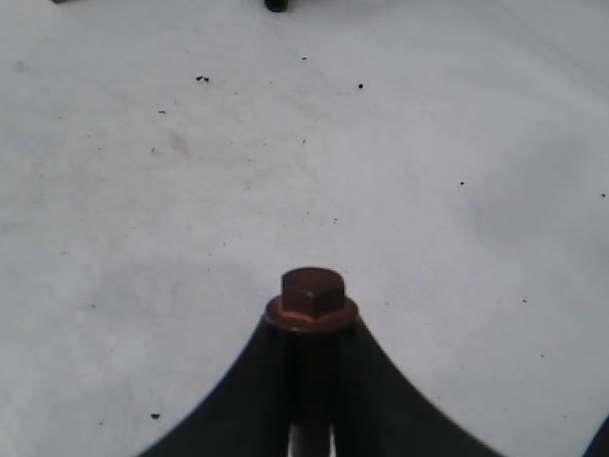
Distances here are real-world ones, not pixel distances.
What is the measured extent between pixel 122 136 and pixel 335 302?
0.24 m

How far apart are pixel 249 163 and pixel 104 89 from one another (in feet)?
0.36

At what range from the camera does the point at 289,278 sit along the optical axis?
10.5 cm

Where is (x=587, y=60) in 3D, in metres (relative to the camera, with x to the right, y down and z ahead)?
(0.210, -0.125, 0.374)

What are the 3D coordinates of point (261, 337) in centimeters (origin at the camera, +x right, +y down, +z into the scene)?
(-0.9, 2.2, 10.1)

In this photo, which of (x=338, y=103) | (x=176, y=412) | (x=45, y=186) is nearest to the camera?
(x=176, y=412)

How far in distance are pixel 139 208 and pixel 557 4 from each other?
36.7 cm

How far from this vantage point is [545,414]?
23.7cm

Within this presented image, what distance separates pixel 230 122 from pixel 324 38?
4.21 inches

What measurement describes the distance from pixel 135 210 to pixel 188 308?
6.7cm

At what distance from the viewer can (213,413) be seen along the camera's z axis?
0.08 meters

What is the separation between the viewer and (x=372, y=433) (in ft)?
0.23

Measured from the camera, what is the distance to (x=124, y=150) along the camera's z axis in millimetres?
300

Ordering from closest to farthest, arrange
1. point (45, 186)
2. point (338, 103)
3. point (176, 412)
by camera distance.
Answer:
point (176, 412) < point (45, 186) < point (338, 103)

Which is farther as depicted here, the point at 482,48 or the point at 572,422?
the point at 482,48

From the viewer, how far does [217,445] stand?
6.8 cm

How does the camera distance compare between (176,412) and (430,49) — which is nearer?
(176,412)

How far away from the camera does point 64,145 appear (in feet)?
0.98

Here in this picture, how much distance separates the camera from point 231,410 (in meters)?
0.08

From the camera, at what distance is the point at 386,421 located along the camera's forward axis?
0.07 metres

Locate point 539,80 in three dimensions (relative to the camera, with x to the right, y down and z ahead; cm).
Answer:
(16.7, -10.6, 35.9)

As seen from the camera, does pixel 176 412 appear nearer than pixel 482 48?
Yes

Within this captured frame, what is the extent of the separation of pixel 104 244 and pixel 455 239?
0.623ft
